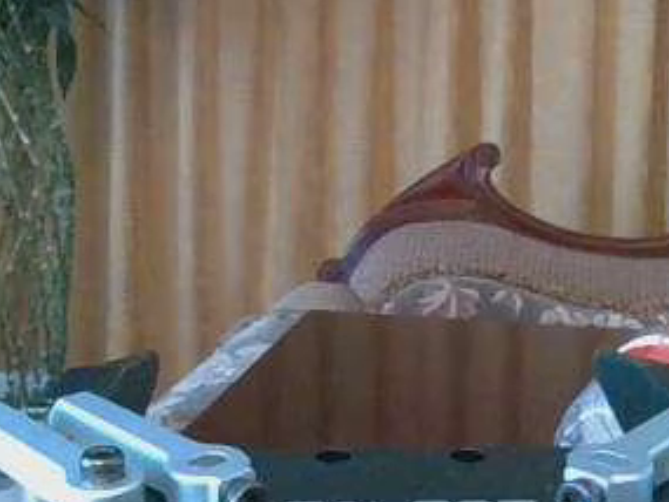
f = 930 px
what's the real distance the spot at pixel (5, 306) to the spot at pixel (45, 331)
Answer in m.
roughly 0.12 meters
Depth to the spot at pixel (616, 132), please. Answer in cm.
roughly 234 centimeters
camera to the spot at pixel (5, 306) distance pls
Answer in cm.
roughly 214 centimeters
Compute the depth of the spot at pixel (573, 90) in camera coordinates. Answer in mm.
roughly 2336 millimeters
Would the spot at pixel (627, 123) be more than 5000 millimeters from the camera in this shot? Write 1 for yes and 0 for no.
0
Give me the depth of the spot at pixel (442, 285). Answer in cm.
roughly 169 centimeters
